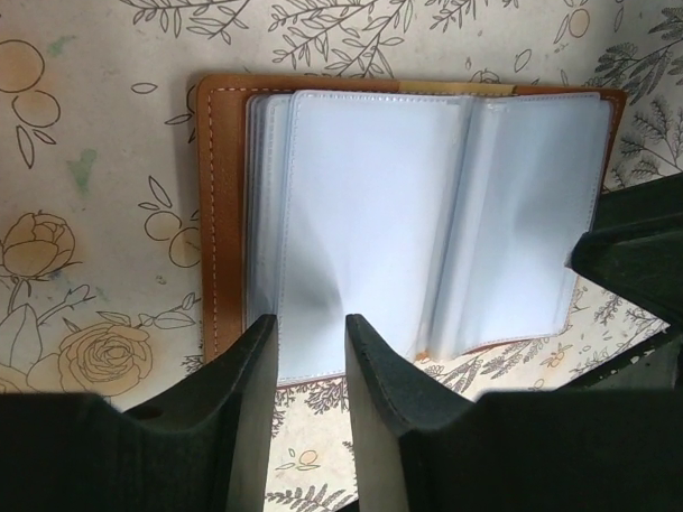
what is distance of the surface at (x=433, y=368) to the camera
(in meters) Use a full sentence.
The distance between the lens and the surface at (x=433, y=368) is 0.201 m.
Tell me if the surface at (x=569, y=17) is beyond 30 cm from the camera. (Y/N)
N.
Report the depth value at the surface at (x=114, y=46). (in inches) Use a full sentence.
The range from the camera to the surface at (x=114, y=46) is 4.5 in.
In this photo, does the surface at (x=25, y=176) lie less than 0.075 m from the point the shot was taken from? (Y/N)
N.
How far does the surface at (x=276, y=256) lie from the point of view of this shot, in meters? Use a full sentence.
The surface at (x=276, y=256) lies at roughly 0.141 m from the camera.
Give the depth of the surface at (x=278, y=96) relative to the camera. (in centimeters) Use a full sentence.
From the viewpoint of this photo, the surface at (x=278, y=96) is 12.3 cm away.
